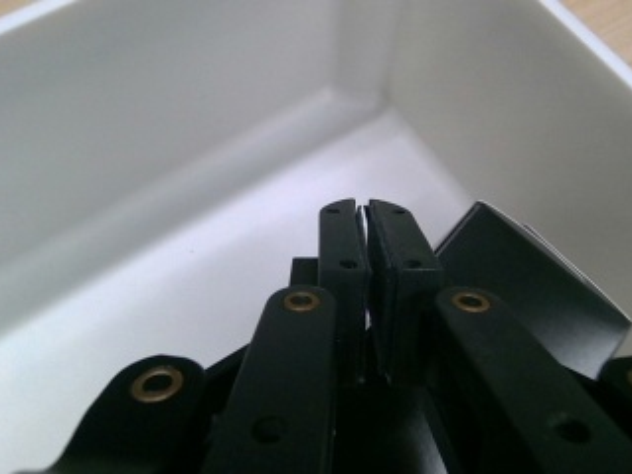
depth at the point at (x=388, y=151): 0.178 metres.
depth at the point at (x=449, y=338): 0.067 metres.
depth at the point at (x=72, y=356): 0.151 metres.
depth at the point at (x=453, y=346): 0.066 metres.
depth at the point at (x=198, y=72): 0.138 metres.
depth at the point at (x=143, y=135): 0.146 metres.
